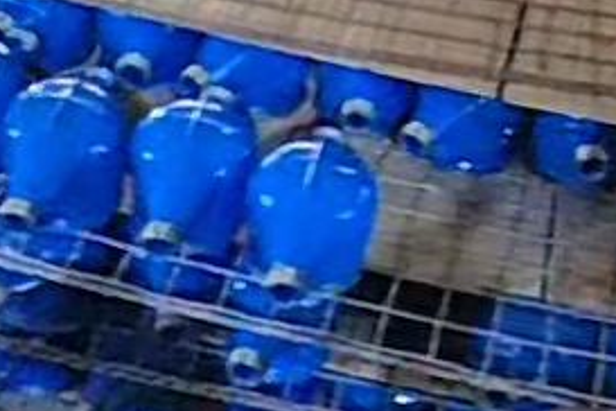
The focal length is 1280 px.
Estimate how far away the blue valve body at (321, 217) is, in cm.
87.9
